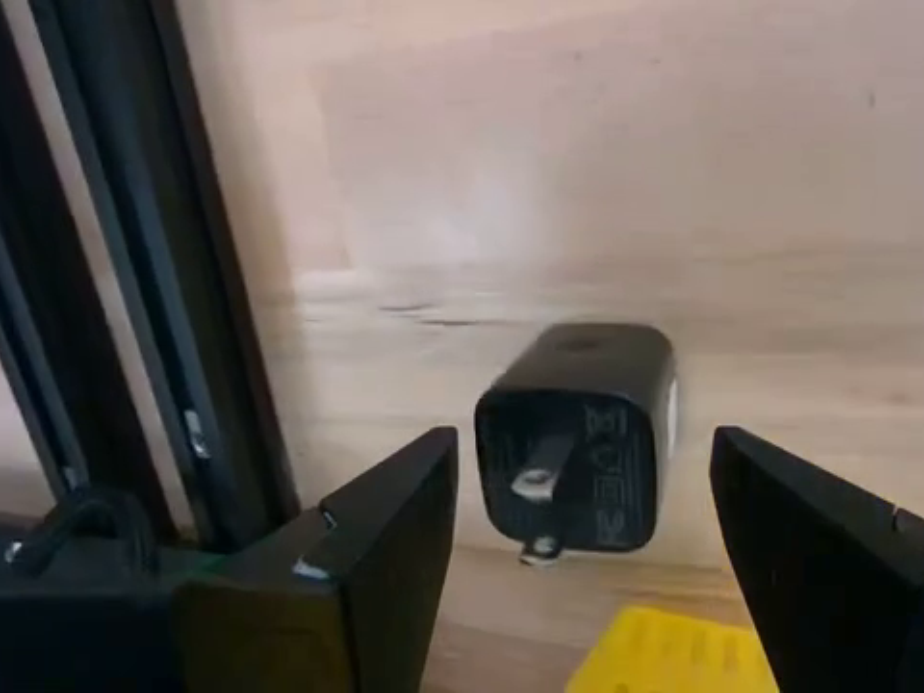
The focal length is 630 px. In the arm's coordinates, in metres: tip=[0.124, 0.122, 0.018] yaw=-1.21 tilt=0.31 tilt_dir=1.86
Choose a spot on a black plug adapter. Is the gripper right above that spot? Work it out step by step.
Black plug adapter: pixel (572, 416)
Where the gripper would land: (598, 460)
Error right in the image ≈ -0.005 m
Error up in the image ≈ 0.008 m
Image right, in the arm's axes = (cos(yaw), sin(yaw)) = (cos(-1.21), sin(-1.21)) = (0.353, -0.936)
Image up, in the arm's axes = (-sin(yaw), cos(yaw)) = (0.936, 0.353)
Move = error right × image right + error up × image up = -0.005 × (0.353, -0.936) + 0.008 × (0.936, 0.353) = (0.006, 0.008) m
New position = tip + move = (0.124, 0.122) + (0.006, 0.008) = (0.130, 0.130) m
Distance to move = √(0.006² + 0.008²) = 0.010 m
Lined up (within 0.02 m)? 0.010 < 0.02, so yes
